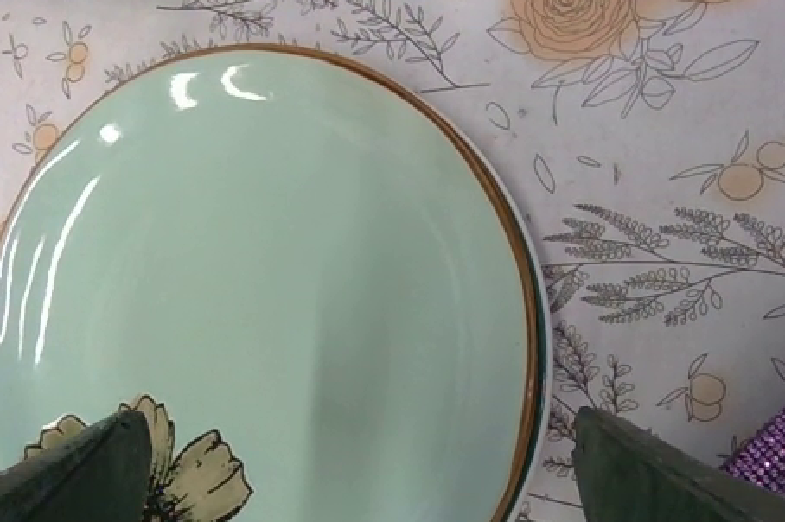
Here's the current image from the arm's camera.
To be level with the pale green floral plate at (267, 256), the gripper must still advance 3.9 inches.
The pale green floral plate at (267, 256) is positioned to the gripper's left.
